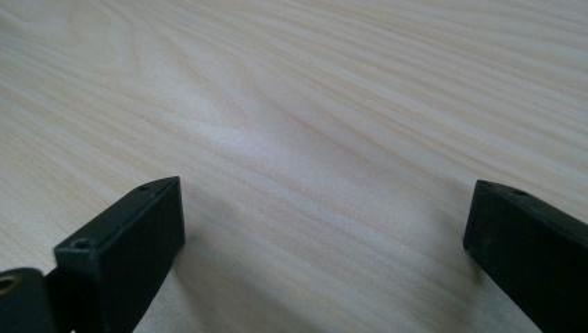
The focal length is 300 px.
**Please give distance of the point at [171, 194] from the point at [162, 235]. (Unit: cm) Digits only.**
1.0

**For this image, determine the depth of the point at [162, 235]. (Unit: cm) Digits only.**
7.1

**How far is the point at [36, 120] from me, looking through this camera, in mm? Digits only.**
121

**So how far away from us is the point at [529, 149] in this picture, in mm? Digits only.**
114

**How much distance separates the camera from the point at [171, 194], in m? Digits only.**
0.075

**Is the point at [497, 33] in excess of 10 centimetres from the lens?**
Yep.

